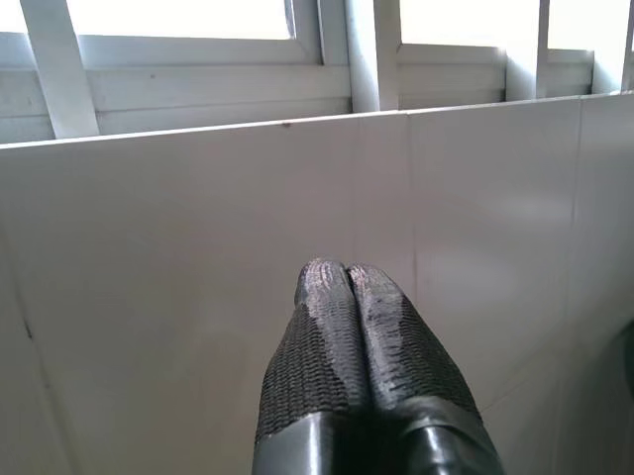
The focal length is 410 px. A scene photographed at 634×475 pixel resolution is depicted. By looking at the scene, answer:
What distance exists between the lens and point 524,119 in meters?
0.28

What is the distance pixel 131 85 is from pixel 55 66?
0.04 m

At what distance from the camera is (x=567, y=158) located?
1.057 feet

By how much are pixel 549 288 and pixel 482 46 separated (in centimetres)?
22.8

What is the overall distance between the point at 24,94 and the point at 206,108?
0.289ft

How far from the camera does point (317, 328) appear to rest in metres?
0.07

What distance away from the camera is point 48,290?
142 millimetres

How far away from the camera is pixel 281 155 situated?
0.18 m

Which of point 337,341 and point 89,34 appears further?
point 89,34

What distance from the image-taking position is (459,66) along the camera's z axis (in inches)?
13.93

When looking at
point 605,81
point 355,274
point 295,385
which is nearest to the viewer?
point 295,385

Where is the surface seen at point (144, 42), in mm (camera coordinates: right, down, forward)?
(-96, -107, 219)

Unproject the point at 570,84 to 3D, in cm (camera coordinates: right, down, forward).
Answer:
(28.4, -17.3, 45.4)

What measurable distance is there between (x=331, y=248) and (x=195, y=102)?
11.9 centimetres

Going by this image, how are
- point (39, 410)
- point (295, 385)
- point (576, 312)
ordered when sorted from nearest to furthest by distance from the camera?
point (295, 385) < point (39, 410) < point (576, 312)

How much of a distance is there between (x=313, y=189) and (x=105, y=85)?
123 millimetres

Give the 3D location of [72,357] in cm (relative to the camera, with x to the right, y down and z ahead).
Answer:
(-9.2, 4.5, 15.0)

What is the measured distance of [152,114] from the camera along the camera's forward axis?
0.730 ft

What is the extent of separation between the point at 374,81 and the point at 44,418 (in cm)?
25.4

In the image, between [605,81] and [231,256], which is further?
[605,81]

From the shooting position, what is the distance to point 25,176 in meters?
0.13

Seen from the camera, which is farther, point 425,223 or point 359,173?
point 425,223

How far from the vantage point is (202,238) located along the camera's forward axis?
16.7cm
